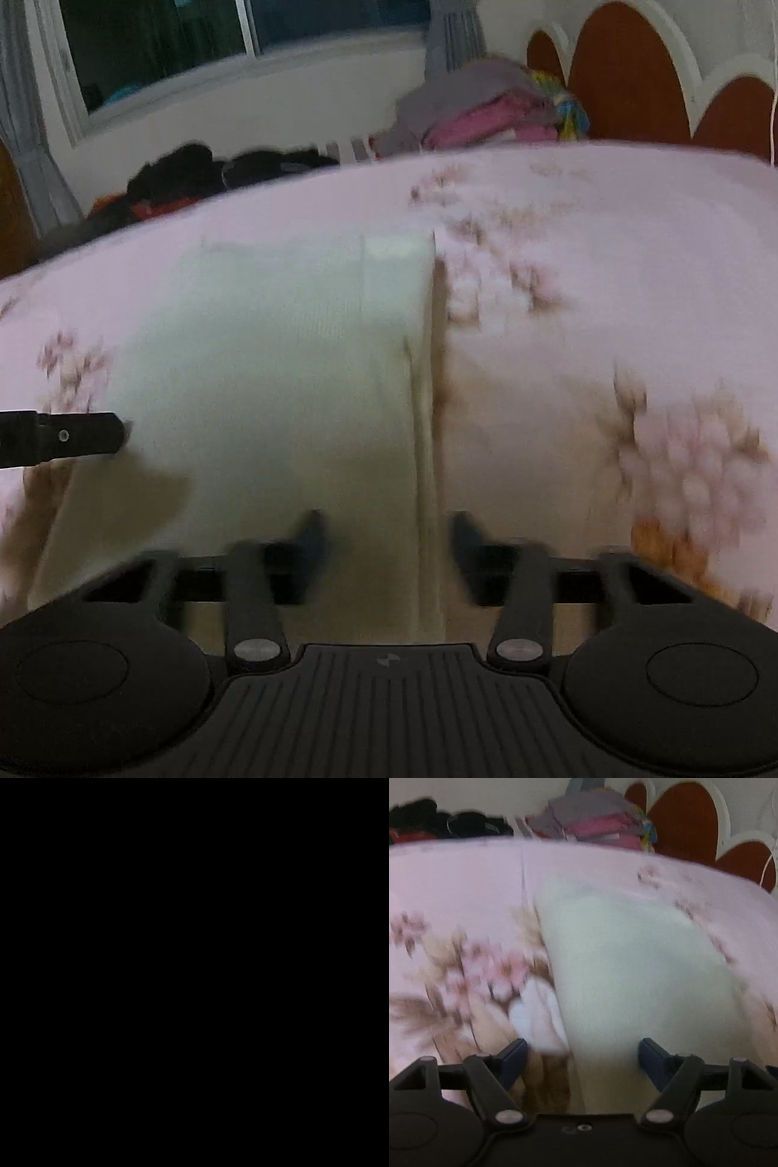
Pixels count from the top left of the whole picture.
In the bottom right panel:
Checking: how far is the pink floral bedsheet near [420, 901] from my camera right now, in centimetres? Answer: 24.6
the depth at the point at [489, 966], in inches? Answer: 8.3
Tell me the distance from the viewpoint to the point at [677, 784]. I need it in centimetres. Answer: 116.4
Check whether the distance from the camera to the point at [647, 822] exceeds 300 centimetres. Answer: Nope
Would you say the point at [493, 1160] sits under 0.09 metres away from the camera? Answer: Yep
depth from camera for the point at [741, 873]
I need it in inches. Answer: 37.4
